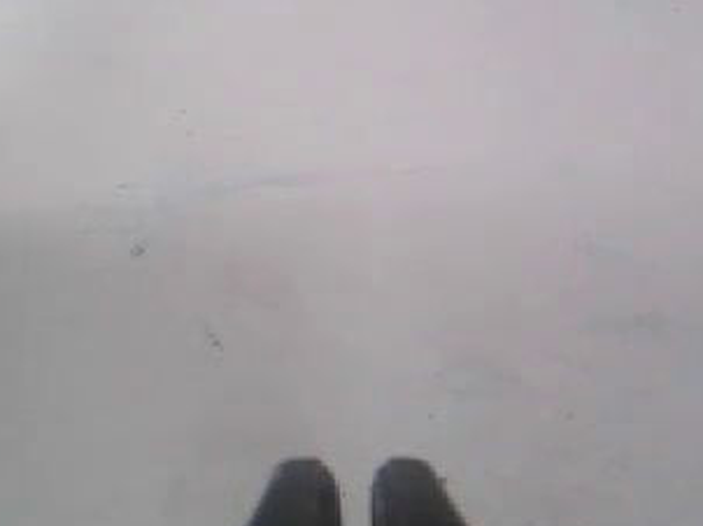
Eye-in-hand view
1. So how far away from us is the spot at pixel column 678, row 455 in this picture?
a. 114.7 centimeters
b. 36.8 centimeters
c. 78.5 centimeters
d. 53.7 centimeters
b.
2. So how far away from us is the spot at pixel column 273, row 161 in this picture?
a. 216.7 centimeters
b. 106.6 centimeters
c. 52.4 centimeters
d. 25.8 centimeters
c.
3. So how far away from us is the spot at pixel column 701, row 224 in this picture?
a. 68.0 centimeters
b. 47.5 centimeters
b.
4. So how far away from us is the spot at pixel column 606, row 33 in this picture?
a. 190.5 centimeters
b. 109.8 centimeters
c. 63.3 centimeters
d. 330.6 centimeters
c.
